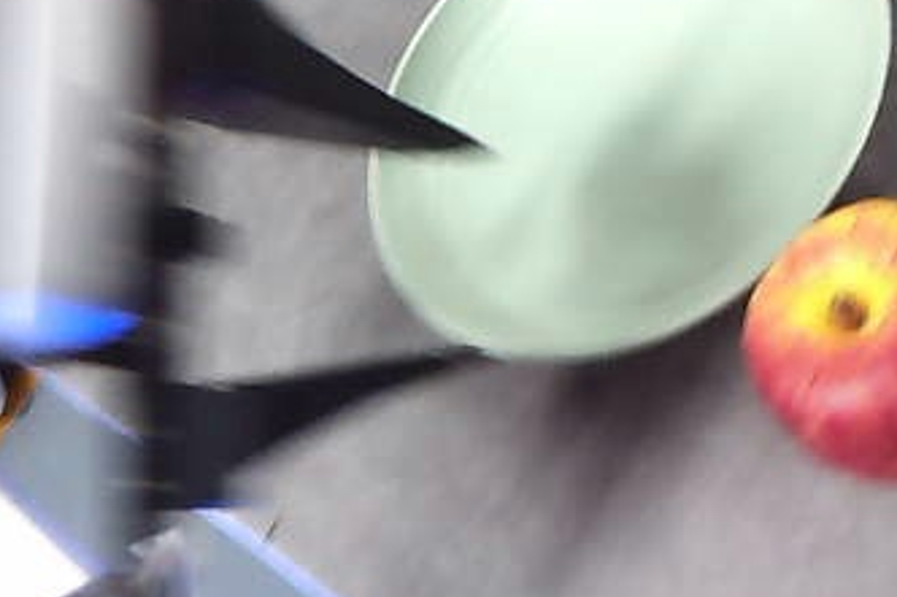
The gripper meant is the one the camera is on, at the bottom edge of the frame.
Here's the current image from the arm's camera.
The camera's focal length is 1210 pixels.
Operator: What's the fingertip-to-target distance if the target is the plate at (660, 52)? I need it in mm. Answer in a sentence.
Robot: Right now, the plate at (660, 52) is 354mm from the gripper tips.
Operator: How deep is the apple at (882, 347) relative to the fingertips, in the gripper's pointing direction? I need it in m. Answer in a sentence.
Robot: Looking down the gripper's axis, the fingertips are behind the apple at (882, 347) by 0.169m.
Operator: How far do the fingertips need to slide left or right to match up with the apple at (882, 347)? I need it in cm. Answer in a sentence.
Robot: Measured sideways from the fingers, the position of the apple at (882, 347) is 6.7cm to the right.
